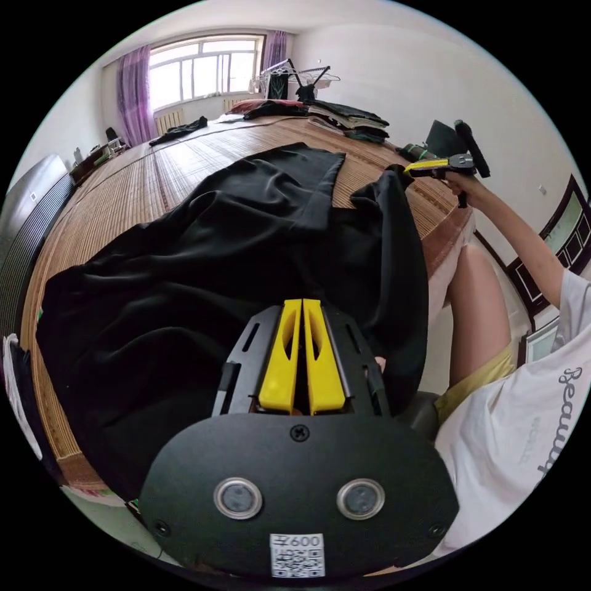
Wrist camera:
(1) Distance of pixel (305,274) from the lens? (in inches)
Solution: Around 7.5 inches.
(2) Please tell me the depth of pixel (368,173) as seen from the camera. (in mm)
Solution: Roughly 409 millimeters.
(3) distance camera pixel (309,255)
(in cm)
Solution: I'd say 20.5 centimeters.
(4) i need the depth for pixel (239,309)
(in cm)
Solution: Estimated at 15.6 centimeters.
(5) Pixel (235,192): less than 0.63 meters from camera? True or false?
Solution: true
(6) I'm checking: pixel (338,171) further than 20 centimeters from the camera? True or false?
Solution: true
